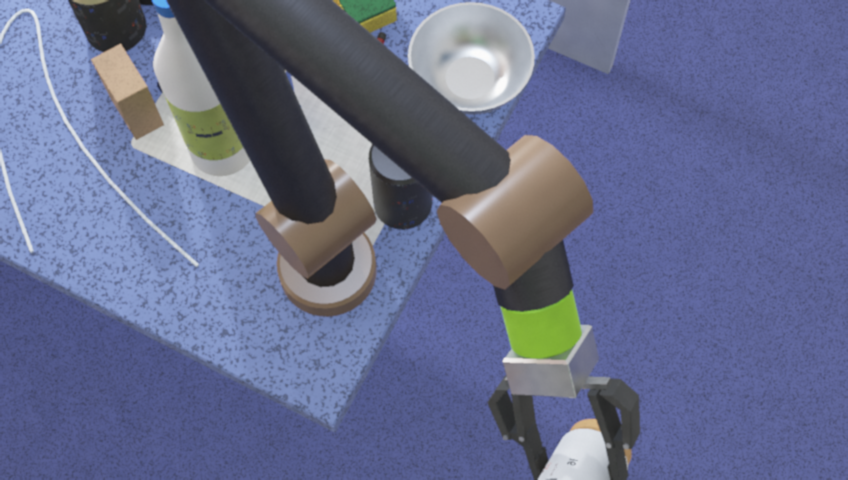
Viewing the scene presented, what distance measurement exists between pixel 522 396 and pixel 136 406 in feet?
3.424

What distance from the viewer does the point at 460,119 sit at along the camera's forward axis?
86.5 centimetres

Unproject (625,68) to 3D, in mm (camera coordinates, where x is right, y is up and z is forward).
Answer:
(359, 306, 2084)

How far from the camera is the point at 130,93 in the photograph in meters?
1.270

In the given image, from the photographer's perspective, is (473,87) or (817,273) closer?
(473,87)

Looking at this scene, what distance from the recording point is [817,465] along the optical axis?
1.805 meters

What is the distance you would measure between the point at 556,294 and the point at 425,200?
1.274 ft

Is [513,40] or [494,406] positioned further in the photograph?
[513,40]

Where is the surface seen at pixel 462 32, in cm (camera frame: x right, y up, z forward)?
(4.5, 24.5, 137.9)

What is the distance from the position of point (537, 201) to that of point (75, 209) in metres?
0.663

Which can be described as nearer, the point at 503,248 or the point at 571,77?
the point at 503,248

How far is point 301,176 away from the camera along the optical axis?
3.468ft

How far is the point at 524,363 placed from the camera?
91.9 centimetres

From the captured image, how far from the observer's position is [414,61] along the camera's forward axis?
134.1 cm

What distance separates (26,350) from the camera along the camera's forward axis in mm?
1887

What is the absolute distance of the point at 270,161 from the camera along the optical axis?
1.035 metres

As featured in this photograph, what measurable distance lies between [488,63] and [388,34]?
0.416ft
